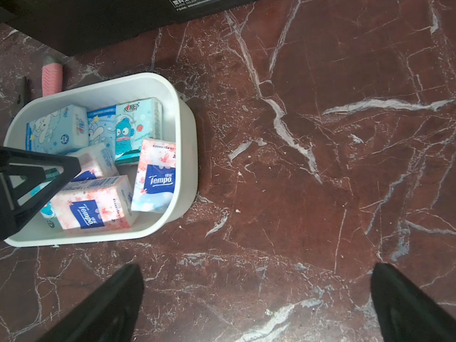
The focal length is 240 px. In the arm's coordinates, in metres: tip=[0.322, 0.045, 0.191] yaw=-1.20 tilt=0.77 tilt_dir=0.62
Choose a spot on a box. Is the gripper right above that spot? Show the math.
Box: pixel (57, 133)
Spot straight below the gripper: (295, 235)
Gap right in the picture ≈ -0.274 m
Gap up in the picture ≈ 0.106 m
Picture right, in the arm's axes = (cos(yaw), sin(yaw)) = (cos(-1.20), sin(-1.20)) = (0.362, -0.932)
Picture up, in the arm's axes = (-sin(yaw), cos(yaw)) = (0.932, 0.362)
Move = gap right * picture right + gap up * picture up = -0.274 * (0.362, -0.932) + 0.106 * (0.932, 0.362) = (0.000, 0.294) m
New position = tip + move = (0.322, 0.045) + (0.000, 0.294) = (0.322, 0.339) m
Length of the move = sqrt(0.000^2 + 0.294^2) = 0.294 m
Lined up (within 0.02 m)? 0.294 >= 0.02, so no
